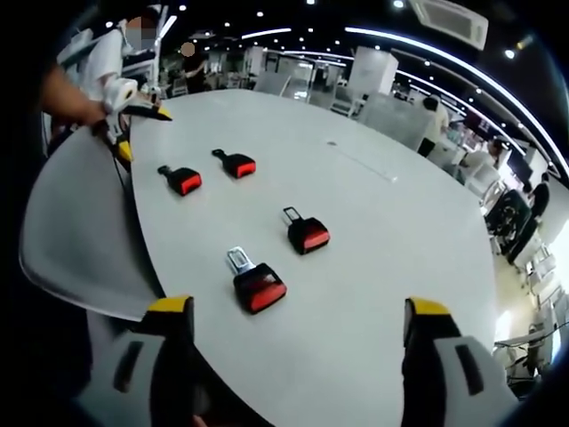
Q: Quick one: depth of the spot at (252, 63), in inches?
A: 161.5 inches
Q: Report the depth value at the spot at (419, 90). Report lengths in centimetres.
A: 366.6 centimetres
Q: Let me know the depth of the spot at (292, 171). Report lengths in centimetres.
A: 42.7 centimetres
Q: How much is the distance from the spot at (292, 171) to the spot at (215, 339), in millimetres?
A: 368 millimetres
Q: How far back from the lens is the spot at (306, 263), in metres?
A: 0.254 metres
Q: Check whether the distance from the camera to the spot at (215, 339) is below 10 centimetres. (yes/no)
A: no
